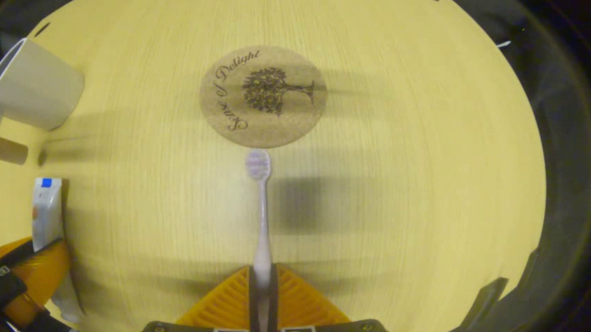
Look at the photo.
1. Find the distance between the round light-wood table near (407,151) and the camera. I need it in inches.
The depth is 7.2in.
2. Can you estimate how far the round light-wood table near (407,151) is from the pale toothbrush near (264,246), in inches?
approx 5.7in
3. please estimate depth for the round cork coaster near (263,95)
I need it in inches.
I'd estimate 7.1in.
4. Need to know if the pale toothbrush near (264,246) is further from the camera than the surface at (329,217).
no
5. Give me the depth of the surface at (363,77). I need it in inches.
Roughly 7.6in.
